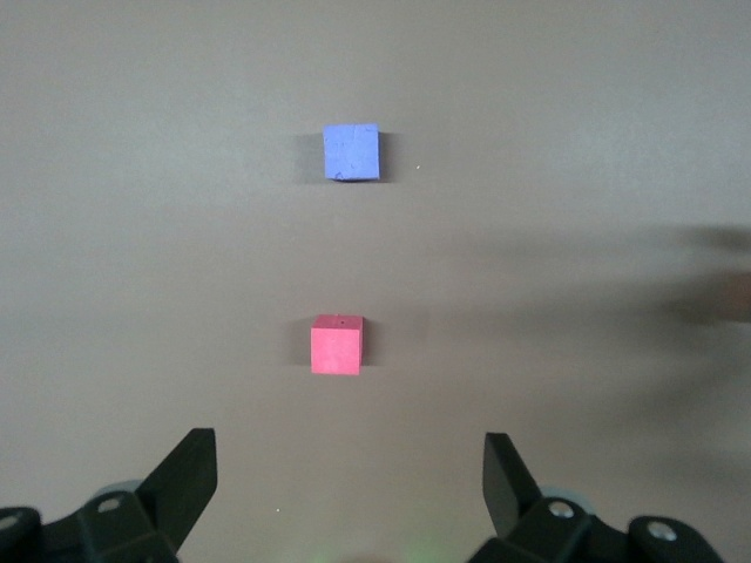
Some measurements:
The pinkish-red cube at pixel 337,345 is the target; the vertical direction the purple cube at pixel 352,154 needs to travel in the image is down.
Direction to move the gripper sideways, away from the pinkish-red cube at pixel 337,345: right.
